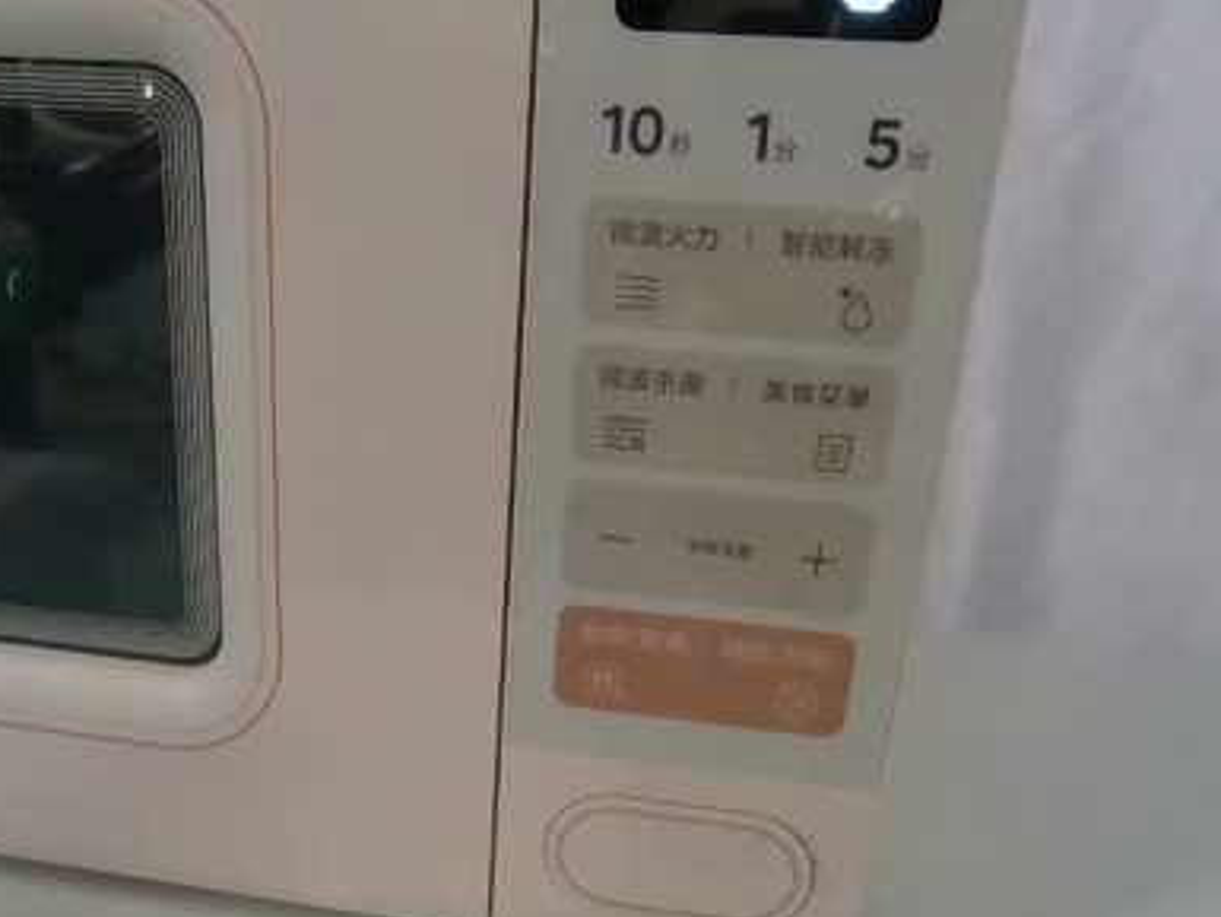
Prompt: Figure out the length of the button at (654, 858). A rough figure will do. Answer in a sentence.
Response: The longest measurement of the button at (654, 858) is around 2 inches.

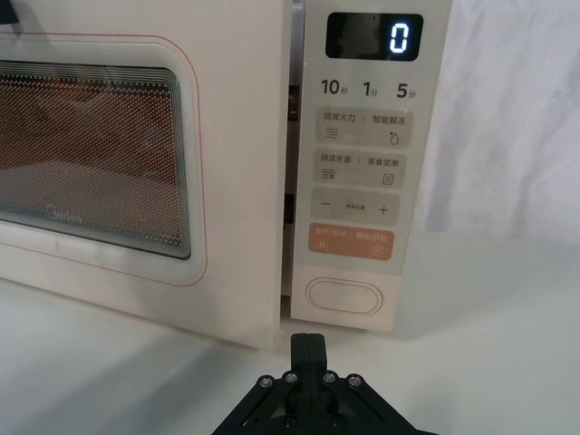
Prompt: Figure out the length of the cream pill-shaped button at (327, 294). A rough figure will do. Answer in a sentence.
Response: The longest measurement of the cream pill-shaped button at (327, 294) is around 2 inches.

